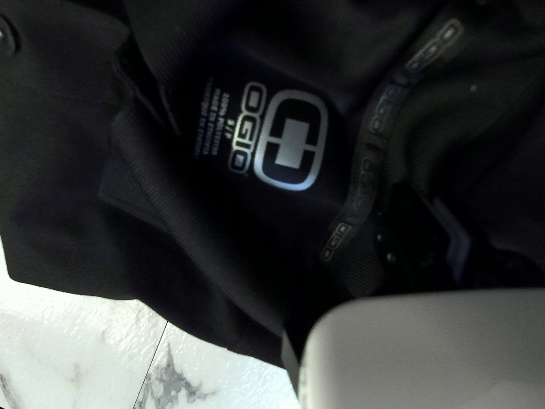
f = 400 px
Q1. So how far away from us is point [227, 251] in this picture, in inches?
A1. 5.7

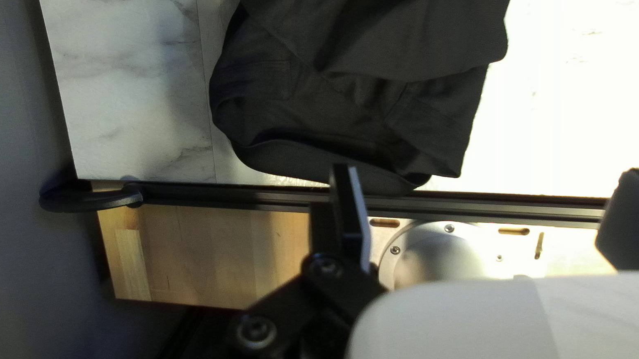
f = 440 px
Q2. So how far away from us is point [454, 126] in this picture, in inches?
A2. 14.0

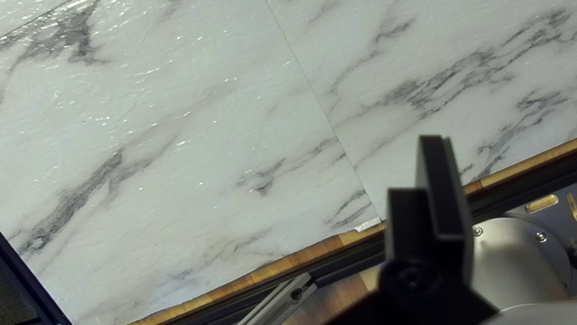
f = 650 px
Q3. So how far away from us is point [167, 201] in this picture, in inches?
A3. 22.7

